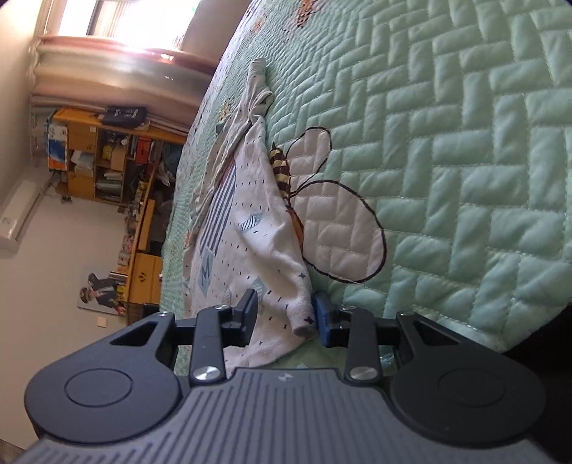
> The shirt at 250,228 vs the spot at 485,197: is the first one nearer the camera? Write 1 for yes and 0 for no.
0
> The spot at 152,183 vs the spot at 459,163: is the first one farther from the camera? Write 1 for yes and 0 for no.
1
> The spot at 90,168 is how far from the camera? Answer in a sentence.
Looking through the camera, the spot at 90,168 is about 2.15 metres away.
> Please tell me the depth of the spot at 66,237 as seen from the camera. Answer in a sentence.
The distance between the lens and the spot at 66,237 is 2.01 metres.
